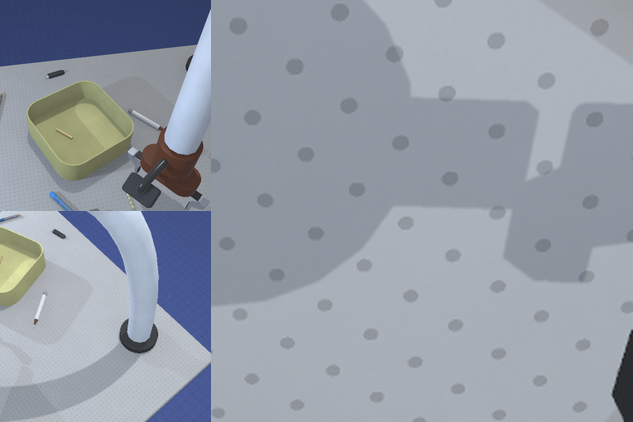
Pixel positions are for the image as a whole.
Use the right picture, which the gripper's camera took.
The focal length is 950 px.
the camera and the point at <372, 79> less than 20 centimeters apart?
yes
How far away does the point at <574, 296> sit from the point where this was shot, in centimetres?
13.3
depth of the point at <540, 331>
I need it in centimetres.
13.5
